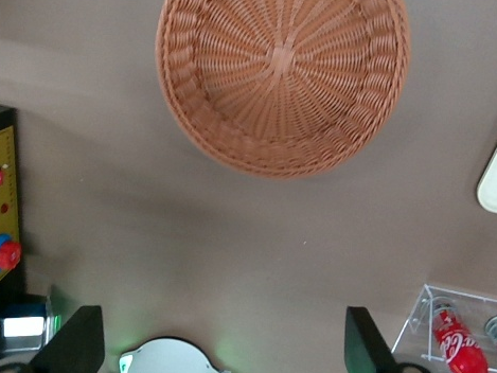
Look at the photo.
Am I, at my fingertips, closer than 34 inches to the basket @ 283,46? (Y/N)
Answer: Y
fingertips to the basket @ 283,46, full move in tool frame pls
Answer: right 1.8 inches / up 6.3 inches / forward 14.9 inches
